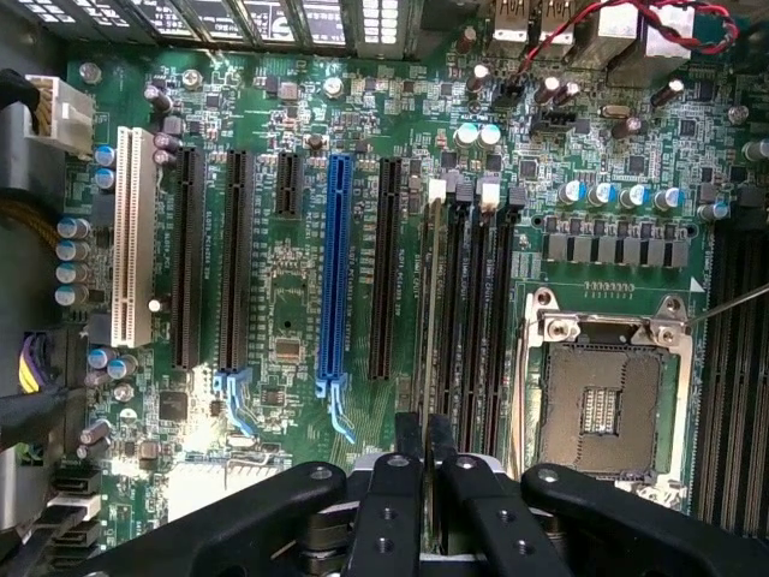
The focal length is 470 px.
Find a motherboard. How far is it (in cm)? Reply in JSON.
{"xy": [338, 245], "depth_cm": 18.9}
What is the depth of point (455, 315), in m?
0.195
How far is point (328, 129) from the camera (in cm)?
19.4
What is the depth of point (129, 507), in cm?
19.9
